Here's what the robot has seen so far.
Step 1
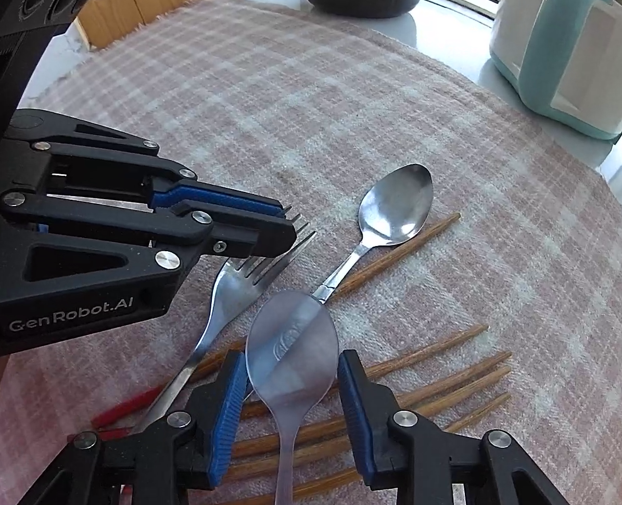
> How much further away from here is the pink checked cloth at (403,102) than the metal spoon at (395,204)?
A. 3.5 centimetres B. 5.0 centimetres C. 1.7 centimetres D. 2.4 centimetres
B
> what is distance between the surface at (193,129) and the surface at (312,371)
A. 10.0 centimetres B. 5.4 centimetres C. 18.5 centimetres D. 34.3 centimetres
C
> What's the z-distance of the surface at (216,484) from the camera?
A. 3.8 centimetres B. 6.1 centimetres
B
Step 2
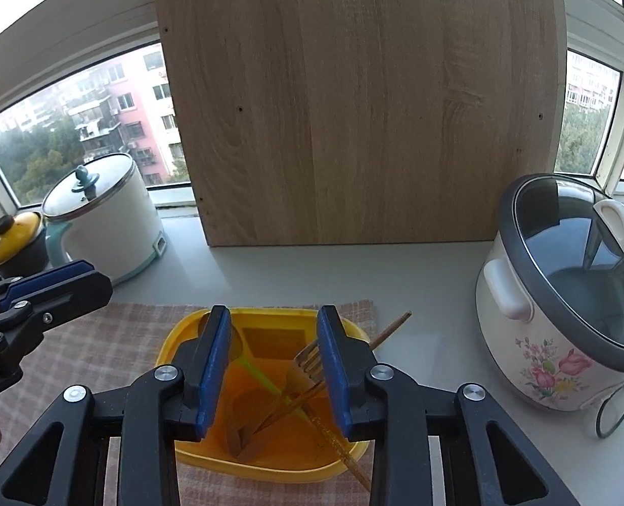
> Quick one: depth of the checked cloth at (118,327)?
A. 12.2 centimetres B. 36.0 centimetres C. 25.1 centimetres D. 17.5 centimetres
B
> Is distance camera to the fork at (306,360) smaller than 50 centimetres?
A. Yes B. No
A
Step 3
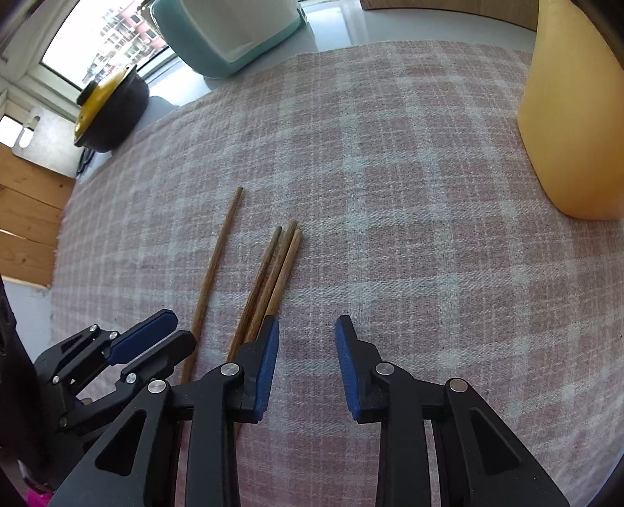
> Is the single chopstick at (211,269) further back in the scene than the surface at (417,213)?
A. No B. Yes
B
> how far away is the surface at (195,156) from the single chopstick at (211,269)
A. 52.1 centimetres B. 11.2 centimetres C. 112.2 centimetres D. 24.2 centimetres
B
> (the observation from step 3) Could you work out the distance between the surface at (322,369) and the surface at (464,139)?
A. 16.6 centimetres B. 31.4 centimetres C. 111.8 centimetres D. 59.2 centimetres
A
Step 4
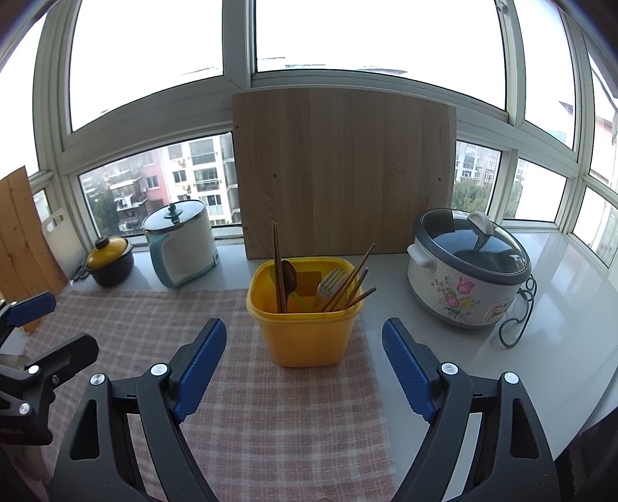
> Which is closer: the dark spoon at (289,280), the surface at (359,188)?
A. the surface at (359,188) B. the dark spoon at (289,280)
B
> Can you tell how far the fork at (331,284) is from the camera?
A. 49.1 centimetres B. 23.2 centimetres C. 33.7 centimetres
C
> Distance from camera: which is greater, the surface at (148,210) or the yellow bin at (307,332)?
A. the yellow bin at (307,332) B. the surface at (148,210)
B
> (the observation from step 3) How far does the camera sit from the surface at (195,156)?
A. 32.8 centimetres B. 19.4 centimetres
B
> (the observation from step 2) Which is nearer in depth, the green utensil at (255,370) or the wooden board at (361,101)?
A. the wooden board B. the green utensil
B
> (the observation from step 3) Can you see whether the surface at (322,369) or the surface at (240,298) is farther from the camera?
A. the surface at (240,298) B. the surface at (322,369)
A
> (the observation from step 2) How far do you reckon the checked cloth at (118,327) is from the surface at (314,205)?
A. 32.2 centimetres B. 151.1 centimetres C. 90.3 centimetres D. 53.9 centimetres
A
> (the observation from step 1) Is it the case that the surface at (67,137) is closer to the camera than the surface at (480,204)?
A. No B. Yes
B
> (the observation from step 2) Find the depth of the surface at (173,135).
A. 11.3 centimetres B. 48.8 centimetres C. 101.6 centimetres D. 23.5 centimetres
B
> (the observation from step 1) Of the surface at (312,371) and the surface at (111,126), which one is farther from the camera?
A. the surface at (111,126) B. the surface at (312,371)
A
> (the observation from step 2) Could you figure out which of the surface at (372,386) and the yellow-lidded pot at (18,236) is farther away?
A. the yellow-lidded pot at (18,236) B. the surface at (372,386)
A
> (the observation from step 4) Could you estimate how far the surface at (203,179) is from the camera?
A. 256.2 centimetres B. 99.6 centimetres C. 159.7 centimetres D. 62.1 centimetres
D
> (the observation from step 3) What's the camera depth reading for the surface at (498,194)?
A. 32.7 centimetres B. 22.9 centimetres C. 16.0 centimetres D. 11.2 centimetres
D
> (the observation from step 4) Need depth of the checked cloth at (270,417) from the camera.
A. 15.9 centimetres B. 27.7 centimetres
B
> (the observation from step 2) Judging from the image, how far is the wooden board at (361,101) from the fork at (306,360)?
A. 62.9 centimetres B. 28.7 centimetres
B
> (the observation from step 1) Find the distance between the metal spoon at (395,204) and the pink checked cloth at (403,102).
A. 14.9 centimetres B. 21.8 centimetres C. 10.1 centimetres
C
